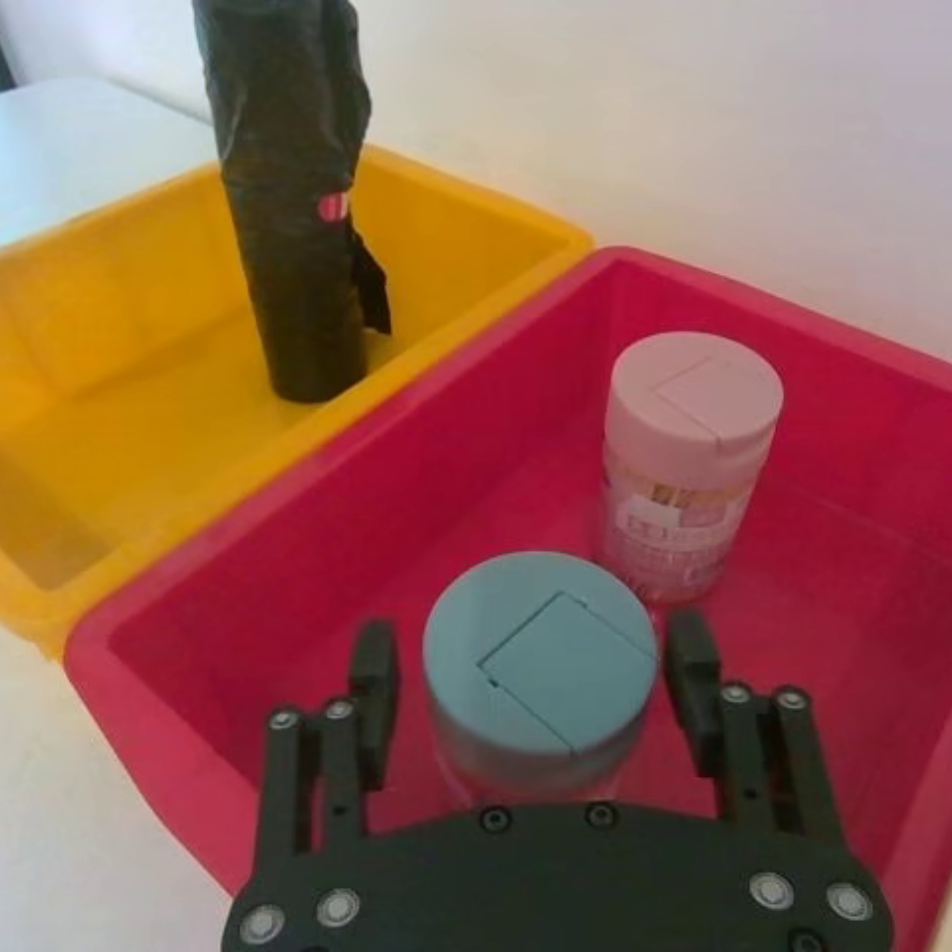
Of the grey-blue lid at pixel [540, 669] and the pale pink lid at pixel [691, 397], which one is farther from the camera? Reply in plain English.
It would be the pale pink lid.
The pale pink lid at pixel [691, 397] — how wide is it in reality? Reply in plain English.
The pale pink lid at pixel [691, 397]: about 0.045 meters.
